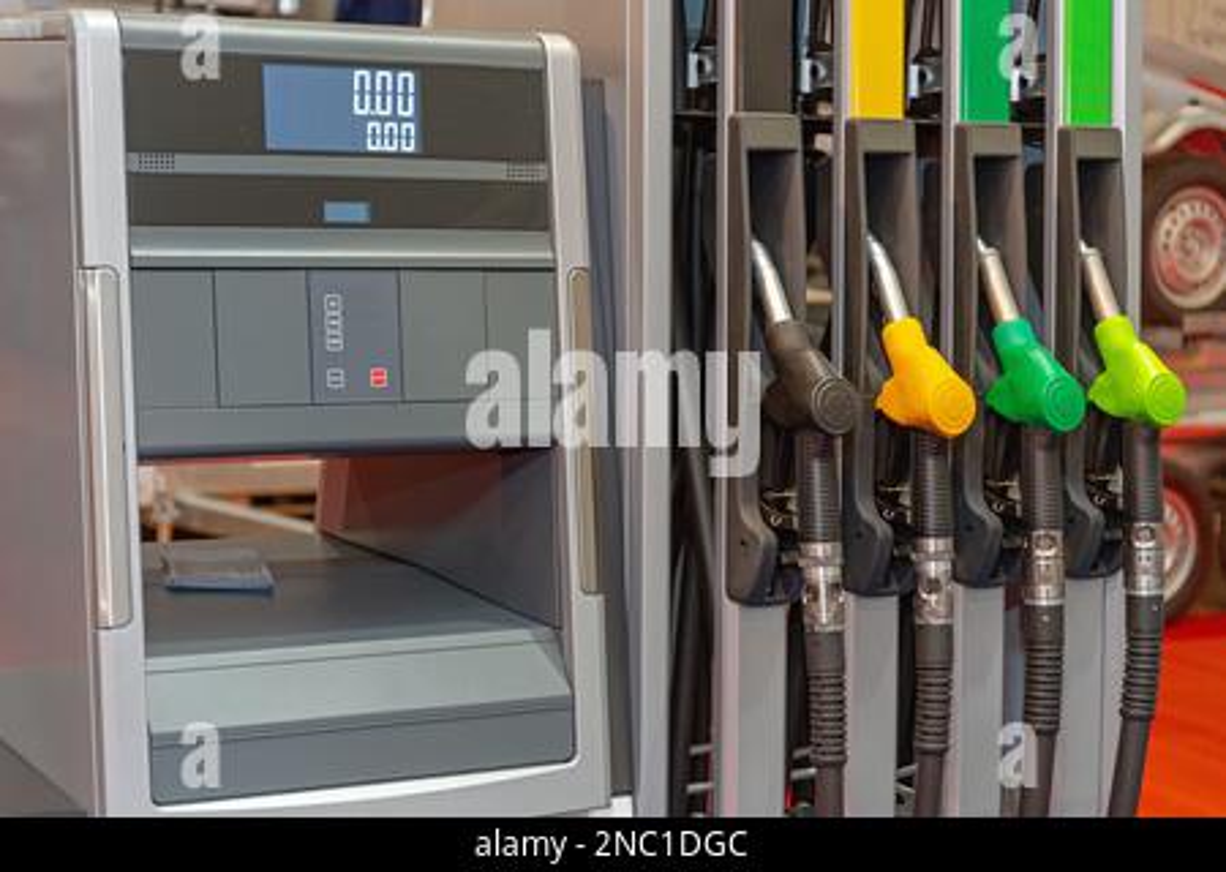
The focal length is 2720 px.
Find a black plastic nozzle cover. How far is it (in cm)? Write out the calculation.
Position in the image: (807, 385)
Opposite edges: (772, 325), (840, 434)
Size in the image = sqrt((840 - 772)^2 + (434 - 325)^2) = 128 px
True size: about 12.7 cm
Depth = focal length * true size / size in the image = 2720 * 12.7 / 128 = 269.9 cm
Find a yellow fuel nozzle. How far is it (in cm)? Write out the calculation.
Position in the image: (916, 366)
Opposite edges: (870, 235), (946, 437)
Size in the image = sqrt((946 - 870)^2 + (437 - 235)^2) = 216 px
True size: about 21.6 cm
Depth = focal length * true size / size in the image = 2720 * 21.6 / 216 = 272.0 cm
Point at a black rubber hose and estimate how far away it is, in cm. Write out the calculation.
Position in the image: (1140, 617)
Opposite edges: (1132, 816), (1148, 429)
Size in the image = sqrt((1148 - 1132)^2 + (816 - 429)^2) = 387 px
True size: about 40.8 cm
Depth = focal length * true size / size in the image = 2720 * 40.8 / 387 = 286.8 cm
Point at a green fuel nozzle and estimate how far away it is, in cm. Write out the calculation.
Position in the image: (1025, 363)
Opposite edges: (979, 243), (1055, 431)
Size in the image = sqrt((1055 - 979)^2 + (431 - 243)^2) = 203 px
True size: about 20.7 cm
Depth = focal length * true size / size in the image = 2720 * 20.7 / 203 = 277.4 cm
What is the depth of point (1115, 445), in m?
2.892
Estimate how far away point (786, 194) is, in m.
2.774
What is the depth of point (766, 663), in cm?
278.7
